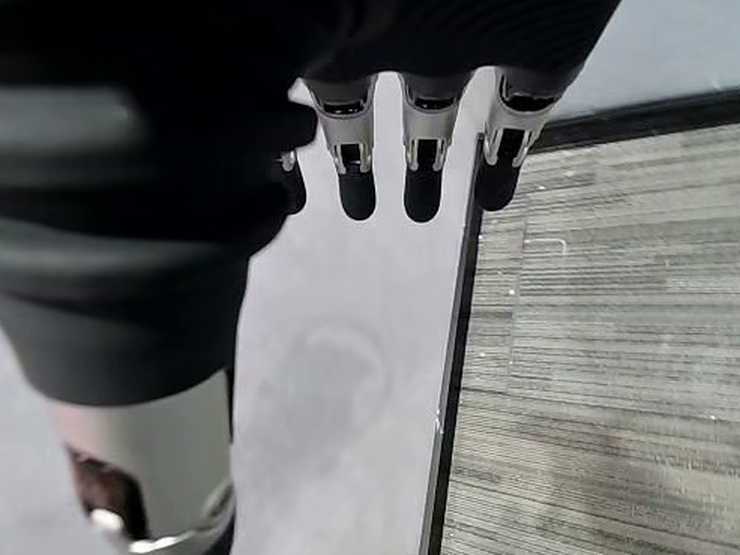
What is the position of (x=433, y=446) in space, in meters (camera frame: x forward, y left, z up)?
(0.611, -0.084, -0.226)

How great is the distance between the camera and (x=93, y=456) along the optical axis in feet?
0.229

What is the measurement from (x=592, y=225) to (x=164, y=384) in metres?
0.668

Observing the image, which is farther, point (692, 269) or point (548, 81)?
point (692, 269)

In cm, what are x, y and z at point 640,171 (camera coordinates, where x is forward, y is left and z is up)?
(63.8, -35.8, 13.9)

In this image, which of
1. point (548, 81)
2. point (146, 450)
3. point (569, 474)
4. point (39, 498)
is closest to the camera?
point (146, 450)

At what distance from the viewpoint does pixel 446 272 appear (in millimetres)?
649

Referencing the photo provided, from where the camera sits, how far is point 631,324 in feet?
1.878

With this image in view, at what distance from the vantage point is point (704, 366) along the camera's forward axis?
518mm

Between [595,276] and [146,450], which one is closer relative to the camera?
[146,450]

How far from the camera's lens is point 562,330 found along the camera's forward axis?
1.995 ft

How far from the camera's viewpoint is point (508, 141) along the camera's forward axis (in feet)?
0.499

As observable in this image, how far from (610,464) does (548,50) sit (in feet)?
1.823

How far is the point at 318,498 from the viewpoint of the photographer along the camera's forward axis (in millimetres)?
426

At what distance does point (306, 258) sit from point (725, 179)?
0.524m

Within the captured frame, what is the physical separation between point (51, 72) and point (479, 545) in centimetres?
64.1

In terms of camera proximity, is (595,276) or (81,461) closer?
(81,461)

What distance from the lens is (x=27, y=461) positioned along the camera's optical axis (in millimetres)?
246

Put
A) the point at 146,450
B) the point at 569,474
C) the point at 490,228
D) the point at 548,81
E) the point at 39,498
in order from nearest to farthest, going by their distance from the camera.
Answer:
the point at 146,450 → the point at 548,81 → the point at 39,498 → the point at 569,474 → the point at 490,228

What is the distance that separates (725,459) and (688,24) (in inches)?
18.39

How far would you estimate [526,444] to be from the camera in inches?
22.66

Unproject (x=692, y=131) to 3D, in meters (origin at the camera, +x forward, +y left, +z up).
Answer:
(0.624, -0.416, 0.187)

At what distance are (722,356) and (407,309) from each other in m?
0.354
